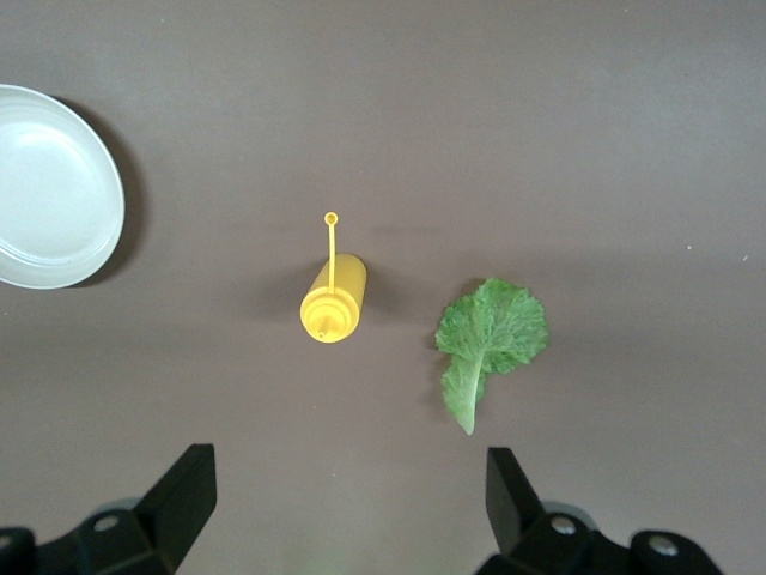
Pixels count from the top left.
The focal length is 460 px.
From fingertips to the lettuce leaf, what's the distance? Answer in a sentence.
Measured from the fingertips, the lettuce leaf is 364 mm away.
